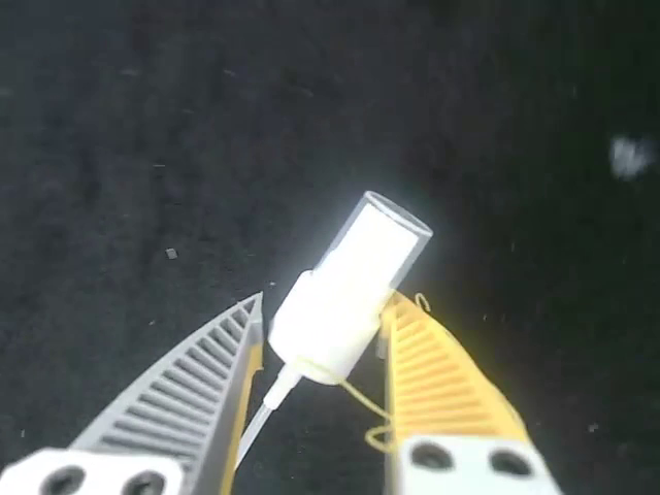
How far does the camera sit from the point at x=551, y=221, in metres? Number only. 0.143
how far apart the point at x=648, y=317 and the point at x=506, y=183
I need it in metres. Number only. 0.065
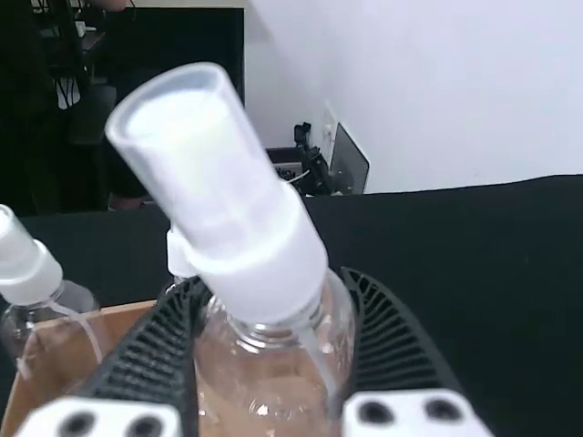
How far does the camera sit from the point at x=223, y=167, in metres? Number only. 0.075
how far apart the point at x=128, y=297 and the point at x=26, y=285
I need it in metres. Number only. 0.128
